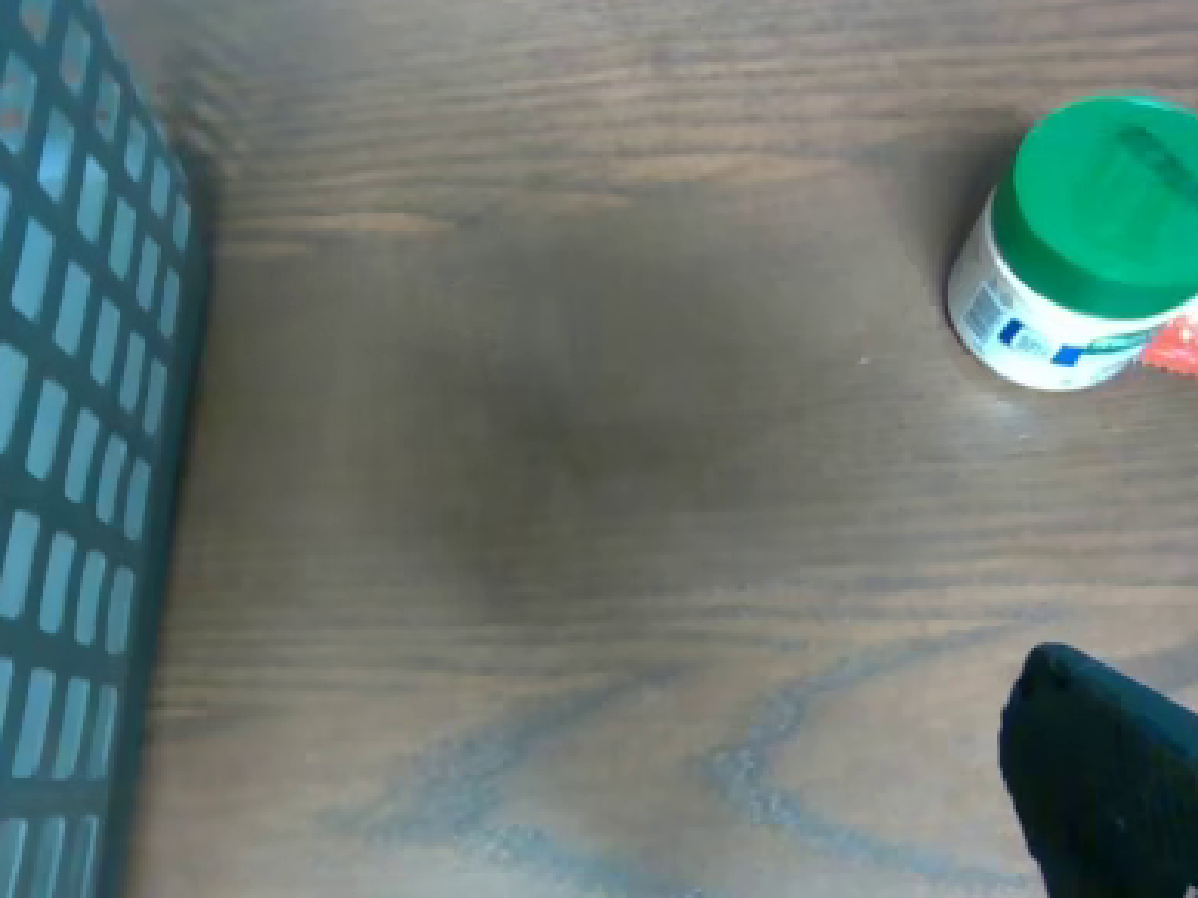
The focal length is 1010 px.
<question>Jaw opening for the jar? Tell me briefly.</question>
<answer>Looks like 6.1 cm.</answer>
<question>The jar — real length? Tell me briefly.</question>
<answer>Somewhere around 9.7 cm.</answer>
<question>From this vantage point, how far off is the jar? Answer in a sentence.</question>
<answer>The jar sits about 28.6 cm away.</answer>
